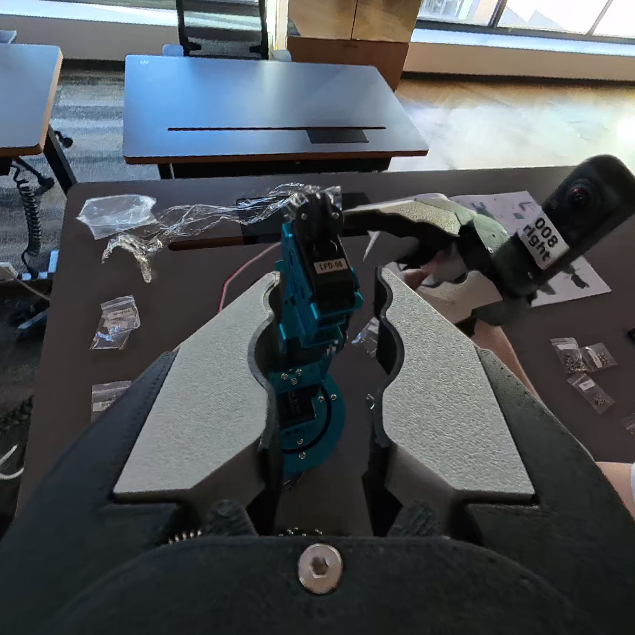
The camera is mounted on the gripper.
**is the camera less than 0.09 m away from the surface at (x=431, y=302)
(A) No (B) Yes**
A

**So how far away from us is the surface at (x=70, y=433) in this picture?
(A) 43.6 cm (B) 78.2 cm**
A

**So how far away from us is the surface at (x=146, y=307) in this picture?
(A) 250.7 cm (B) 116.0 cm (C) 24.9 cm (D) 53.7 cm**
D

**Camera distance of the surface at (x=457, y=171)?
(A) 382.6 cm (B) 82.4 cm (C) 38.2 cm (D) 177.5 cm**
B

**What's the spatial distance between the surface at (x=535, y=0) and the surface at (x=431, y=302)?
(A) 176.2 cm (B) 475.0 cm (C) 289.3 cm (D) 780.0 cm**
B

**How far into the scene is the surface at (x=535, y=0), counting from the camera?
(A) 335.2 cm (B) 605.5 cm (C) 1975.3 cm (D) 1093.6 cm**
A

